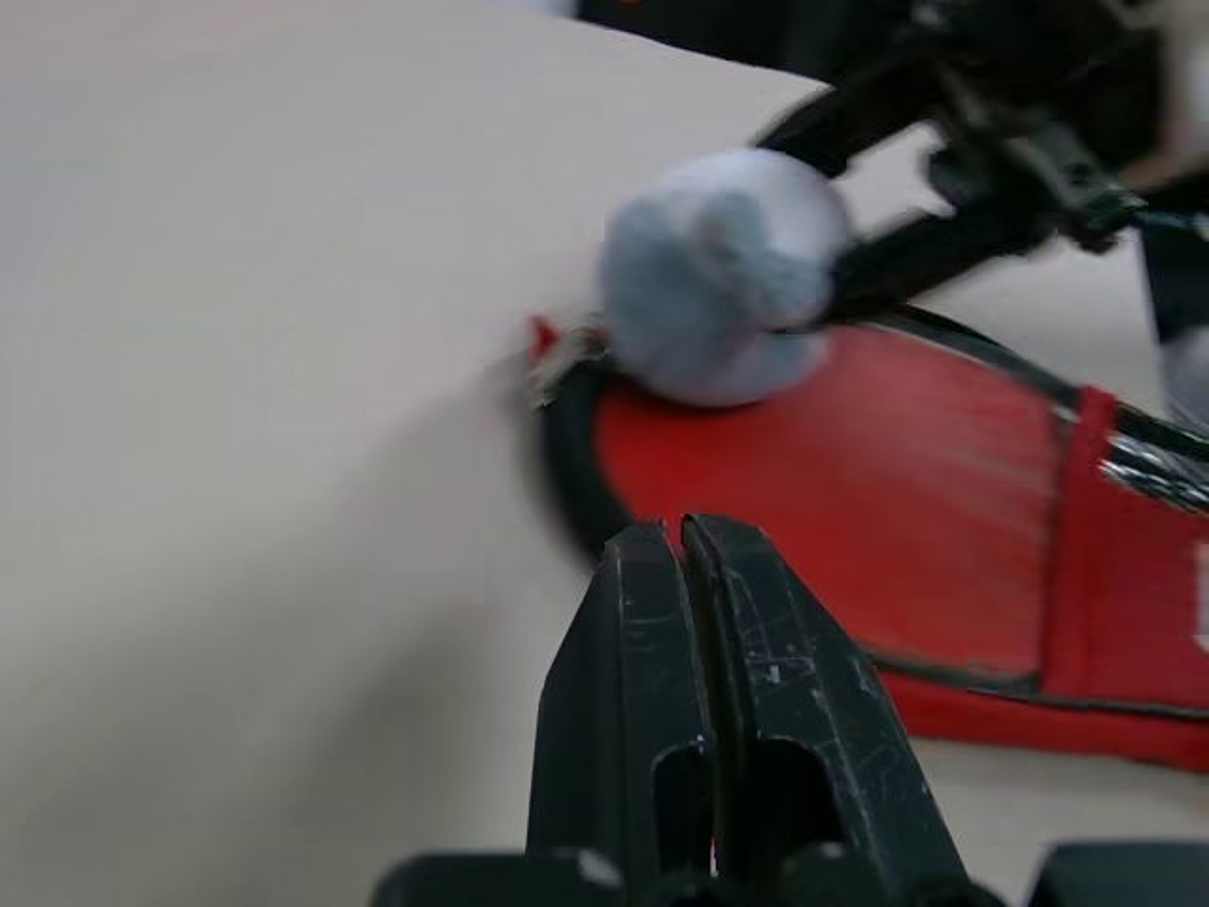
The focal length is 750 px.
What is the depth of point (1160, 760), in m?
0.174
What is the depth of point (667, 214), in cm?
19.1
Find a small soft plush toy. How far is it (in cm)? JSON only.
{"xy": [720, 256], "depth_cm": 18.3}
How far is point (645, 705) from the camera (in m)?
0.061
